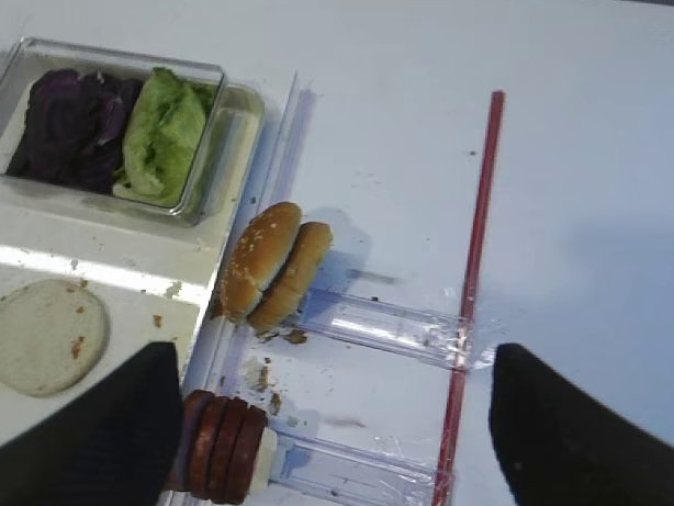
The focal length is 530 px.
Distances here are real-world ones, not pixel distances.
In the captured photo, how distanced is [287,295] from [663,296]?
284 mm

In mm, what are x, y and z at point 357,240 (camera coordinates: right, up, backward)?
(17, 10, -438)

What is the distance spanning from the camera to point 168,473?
0.374 ft

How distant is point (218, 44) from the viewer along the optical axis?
510mm

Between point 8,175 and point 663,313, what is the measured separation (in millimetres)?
539

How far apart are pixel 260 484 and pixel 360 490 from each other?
0.082 m

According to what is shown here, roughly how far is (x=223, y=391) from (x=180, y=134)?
0.673ft

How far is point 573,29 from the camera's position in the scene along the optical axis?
489 mm

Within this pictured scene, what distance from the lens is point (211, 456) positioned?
336 millimetres

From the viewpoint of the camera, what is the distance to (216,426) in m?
0.342

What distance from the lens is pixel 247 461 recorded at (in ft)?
1.113

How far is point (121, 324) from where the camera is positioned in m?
0.426

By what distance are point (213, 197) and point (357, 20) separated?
0.726ft

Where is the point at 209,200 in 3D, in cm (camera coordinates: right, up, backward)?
(-10.9, 4.5, -45.5)

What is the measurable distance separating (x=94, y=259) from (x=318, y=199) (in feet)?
0.628

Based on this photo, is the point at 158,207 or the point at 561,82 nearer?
the point at 158,207

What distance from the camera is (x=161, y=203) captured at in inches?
16.41

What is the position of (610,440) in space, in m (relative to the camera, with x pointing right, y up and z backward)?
(0.040, -0.027, -0.080)

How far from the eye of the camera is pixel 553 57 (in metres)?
0.481

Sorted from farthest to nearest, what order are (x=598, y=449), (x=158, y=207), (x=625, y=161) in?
1. (x=625, y=161)
2. (x=158, y=207)
3. (x=598, y=449)

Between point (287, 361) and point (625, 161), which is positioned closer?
point (287, 361)

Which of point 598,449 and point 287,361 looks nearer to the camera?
point 598,449

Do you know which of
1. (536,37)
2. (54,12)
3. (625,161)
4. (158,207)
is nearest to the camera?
(158,207)
